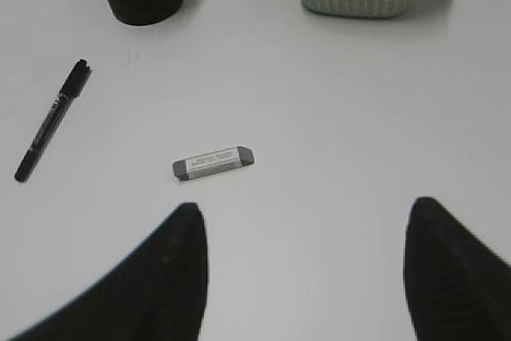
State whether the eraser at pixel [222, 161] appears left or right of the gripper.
left

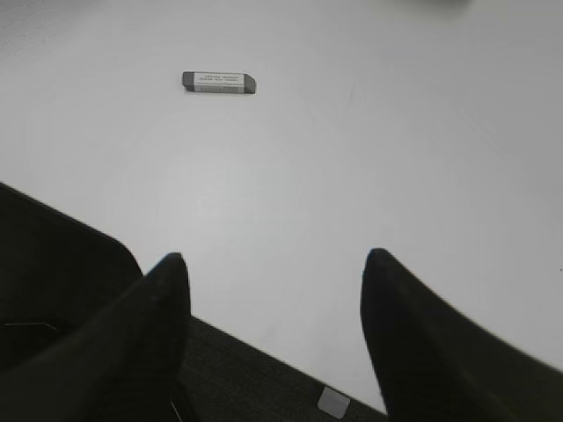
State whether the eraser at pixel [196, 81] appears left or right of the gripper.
left

